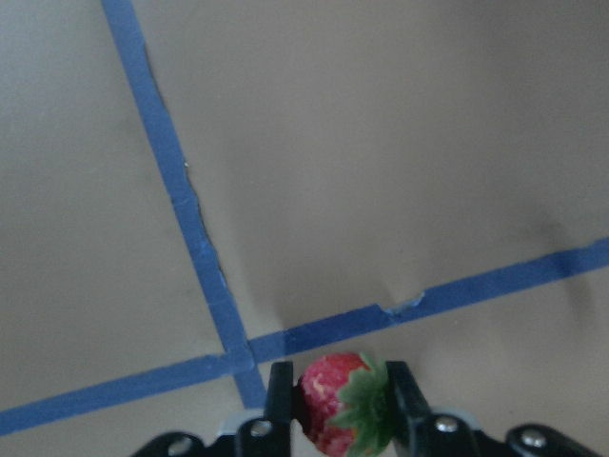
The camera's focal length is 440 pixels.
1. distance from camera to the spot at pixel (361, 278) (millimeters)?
approximately 157 millimetres
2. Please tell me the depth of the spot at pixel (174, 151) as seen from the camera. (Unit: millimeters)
approximately 155 millimetres
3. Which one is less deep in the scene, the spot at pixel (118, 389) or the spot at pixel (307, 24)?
the spot at pixel (307, 24)
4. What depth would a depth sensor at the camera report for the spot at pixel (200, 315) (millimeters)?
approximately 163 millimetres
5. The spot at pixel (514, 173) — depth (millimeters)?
approximately 148 millimetres
